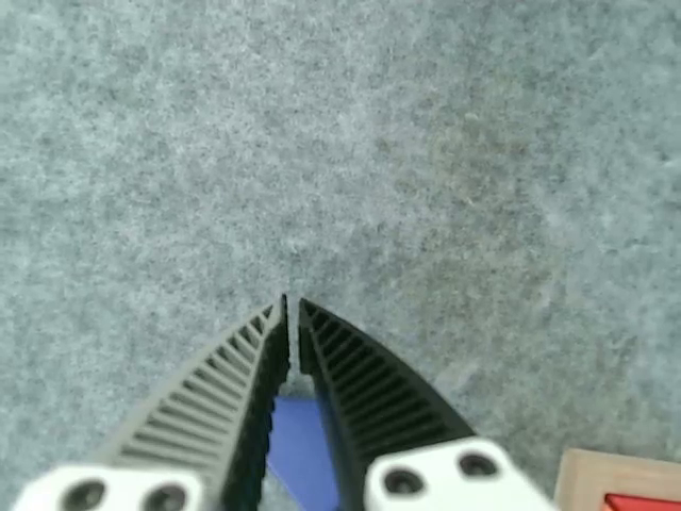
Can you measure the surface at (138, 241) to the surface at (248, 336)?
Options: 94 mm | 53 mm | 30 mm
53 mm
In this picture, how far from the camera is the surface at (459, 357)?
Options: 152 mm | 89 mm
152 mm
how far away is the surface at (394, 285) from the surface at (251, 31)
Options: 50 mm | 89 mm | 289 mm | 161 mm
89 mm
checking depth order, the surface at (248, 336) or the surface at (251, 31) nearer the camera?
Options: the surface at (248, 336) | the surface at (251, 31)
the surface at (248, 336)
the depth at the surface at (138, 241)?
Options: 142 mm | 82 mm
142 mm
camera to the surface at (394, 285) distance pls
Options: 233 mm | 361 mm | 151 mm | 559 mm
151 mm
